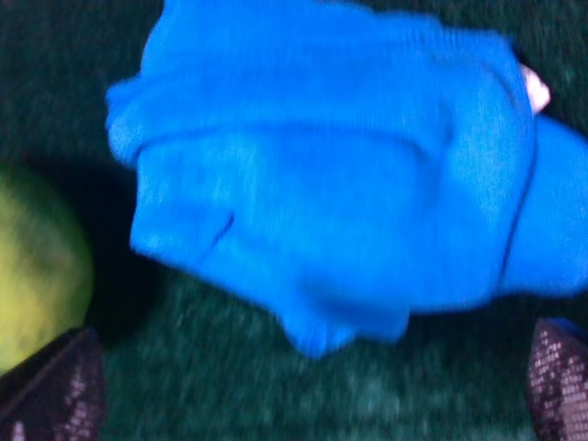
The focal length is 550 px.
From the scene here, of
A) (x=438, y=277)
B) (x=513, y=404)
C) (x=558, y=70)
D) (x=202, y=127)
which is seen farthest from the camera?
(x=513, y=404)

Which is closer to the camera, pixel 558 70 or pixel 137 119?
pixel 137 119

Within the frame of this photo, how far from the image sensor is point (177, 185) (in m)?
0.186

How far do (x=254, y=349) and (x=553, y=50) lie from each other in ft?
0.555

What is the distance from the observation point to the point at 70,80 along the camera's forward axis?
0.223 metres

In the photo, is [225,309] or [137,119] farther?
[225,309]

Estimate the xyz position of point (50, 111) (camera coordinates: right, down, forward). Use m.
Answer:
(-0.097, -0.045, 0.225)

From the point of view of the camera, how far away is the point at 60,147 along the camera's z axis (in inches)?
8.96

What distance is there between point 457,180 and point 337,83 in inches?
2.33

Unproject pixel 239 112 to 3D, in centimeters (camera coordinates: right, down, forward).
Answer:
(-1.5, -3.2, 16.1)

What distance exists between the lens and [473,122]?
18.0 cm

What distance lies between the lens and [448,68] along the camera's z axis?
0.170 m

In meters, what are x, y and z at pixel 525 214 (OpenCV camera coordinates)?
(0.086, -0.003, 0.206)

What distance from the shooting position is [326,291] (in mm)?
186

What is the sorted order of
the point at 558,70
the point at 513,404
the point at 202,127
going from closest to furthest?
the point at 202,127, the point at 558,70, the point at 513,404

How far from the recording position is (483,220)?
0.642 ft

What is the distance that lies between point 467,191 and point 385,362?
0.282ft

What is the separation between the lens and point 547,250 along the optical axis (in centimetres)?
20.7

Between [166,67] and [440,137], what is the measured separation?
87 mm

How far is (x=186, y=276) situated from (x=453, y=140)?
121mm

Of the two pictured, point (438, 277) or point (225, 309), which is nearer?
point (438, 277)

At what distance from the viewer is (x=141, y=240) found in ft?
0.639

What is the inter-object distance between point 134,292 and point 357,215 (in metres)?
0.112
